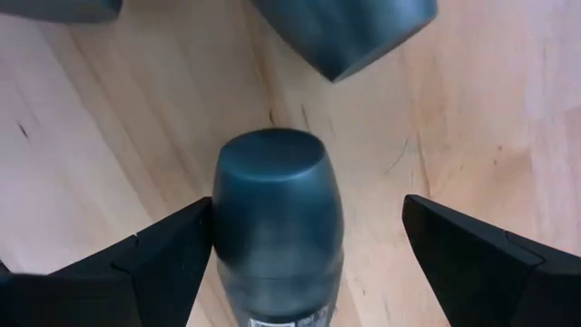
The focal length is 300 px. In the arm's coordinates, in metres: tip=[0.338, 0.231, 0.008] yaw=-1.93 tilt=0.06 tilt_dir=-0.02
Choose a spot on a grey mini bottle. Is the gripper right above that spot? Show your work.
Grey mini bottle: at (277, 222)
Spot straight below the gripper: (317, 212)
Gap right in the image ≈ -0.013 m
Gap up in the image ≈ 0.009 m (measured in the arm's xy plane; from this camera angle, the point appears below the landing spot)
Image right, in the arm's axes = (cos(yaw), sin(yaw)) = (cos(-1.93), sin(-1.93)) = (-0.352, -0.936)
Image up, in the arm's axes = (-sin(yaw), cos(yaw)) = (0.936, -0.352)
Move = gap right × image right + gap up × image up = -0.013 × (-0.352, -0.936) + 0.009 × (0.936, -0.352) = (0.013, 0.009) m
Goal = tip + move = (0.338, 0.231) + (0.013, 0.009) = (0.351, 0.240) m
Length of the move = √(0.013² + 0.009²) = 0.016 m
Lined up (within 0.02 m)? 0.016 < 0.02, so yes
